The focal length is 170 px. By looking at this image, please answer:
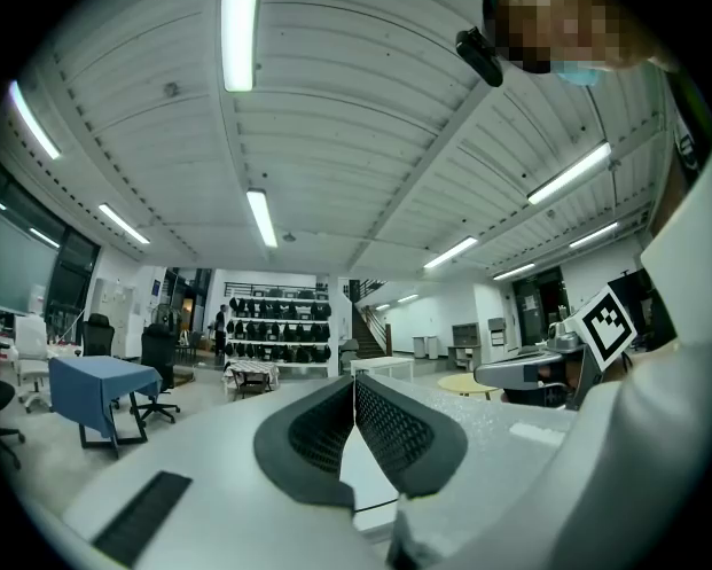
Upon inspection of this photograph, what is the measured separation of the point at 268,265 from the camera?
3769 millimetres

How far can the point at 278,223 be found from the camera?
2.619 meters

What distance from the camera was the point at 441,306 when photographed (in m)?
5.084

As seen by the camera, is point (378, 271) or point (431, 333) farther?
point (431, 333)

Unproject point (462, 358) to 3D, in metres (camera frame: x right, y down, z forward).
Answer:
(2.887, 1.977, 4.048)

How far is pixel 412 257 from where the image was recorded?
396.2cm

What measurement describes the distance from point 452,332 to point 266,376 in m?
4.815

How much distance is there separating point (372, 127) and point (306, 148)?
26.49 inches

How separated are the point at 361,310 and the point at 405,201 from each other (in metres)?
4.671

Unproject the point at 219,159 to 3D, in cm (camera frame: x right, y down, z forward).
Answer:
(-148.3, -137.9, 135.1)

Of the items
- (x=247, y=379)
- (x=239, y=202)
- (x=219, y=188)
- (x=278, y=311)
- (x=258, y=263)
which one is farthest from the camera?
(x=258, y=263)

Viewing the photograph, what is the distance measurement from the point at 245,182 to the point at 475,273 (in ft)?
18.084

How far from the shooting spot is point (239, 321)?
2.840 m

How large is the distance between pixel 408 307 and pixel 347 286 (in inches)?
97.46

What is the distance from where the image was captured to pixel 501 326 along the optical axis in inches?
136.26

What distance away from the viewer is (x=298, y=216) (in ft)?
8.196

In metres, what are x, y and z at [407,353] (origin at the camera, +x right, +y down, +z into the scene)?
(1.878, 2.500, 5.902)

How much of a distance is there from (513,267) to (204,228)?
7.041 m

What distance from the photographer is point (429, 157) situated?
4.888ft

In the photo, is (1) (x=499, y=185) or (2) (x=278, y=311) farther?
(2) (x=278, y=311)

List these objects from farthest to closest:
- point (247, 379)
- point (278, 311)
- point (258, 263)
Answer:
point (258, 263)
point (278, 311)
point (247, 379)

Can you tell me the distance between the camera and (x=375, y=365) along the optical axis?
225.2cm

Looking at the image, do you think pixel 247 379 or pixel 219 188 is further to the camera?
pixel 247 379
